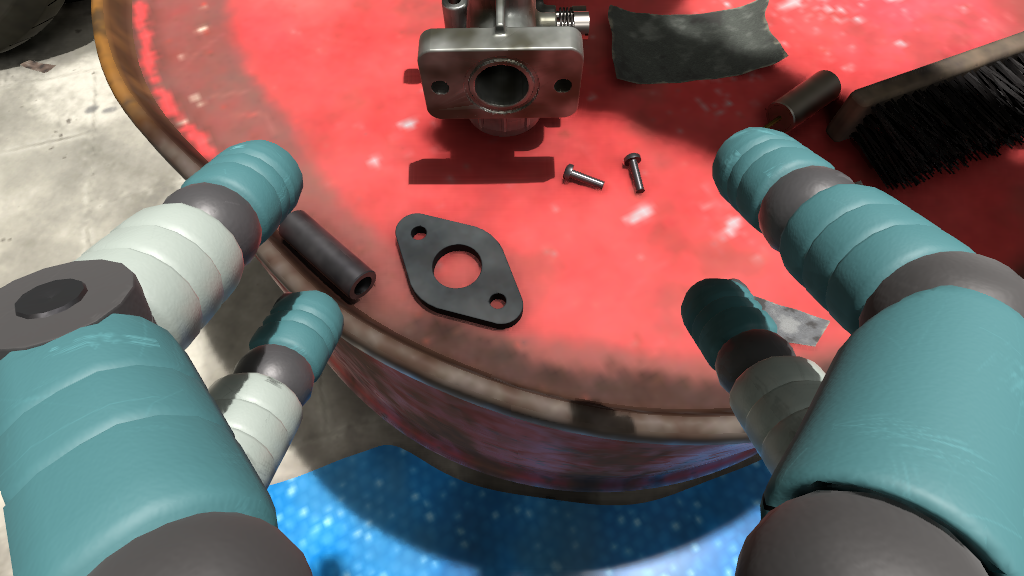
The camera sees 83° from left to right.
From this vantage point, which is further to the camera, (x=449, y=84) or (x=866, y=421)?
(x=449, y=84)

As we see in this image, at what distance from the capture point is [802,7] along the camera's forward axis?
0.320 meters

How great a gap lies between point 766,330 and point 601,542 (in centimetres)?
38.4

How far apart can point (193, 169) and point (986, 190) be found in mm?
360

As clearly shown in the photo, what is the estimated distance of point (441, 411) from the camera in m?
0.303

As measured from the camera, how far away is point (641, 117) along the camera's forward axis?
0.287 m

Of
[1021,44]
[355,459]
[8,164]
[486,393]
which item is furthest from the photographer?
[8,164]

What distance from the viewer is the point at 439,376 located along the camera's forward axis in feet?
0.701

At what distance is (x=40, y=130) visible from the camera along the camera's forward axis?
64.9cm

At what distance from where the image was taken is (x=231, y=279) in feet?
0.298

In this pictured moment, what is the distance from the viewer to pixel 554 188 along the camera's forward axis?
26.9 centimetres

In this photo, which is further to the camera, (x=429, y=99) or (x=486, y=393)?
(x=429, y=99)

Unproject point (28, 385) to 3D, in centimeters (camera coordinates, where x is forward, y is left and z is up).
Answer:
(5.8, 4.8, -1.0)

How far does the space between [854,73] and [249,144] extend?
0.307 m

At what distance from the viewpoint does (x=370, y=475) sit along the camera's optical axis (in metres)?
0.477

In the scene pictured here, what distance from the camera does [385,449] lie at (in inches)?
19.12

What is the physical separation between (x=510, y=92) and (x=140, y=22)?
9.18 inches

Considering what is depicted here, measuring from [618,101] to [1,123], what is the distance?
0.735 meters

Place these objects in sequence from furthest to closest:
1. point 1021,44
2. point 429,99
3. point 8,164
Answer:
1. point 8,164
2. point 1021,44
3. point 429,99

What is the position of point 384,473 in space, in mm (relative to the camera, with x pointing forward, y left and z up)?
(477, 105, -153)

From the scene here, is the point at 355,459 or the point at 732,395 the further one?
the point at 355,459

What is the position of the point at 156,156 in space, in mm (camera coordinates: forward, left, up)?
(631, 389, 144)

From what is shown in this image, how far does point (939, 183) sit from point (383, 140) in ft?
0.861
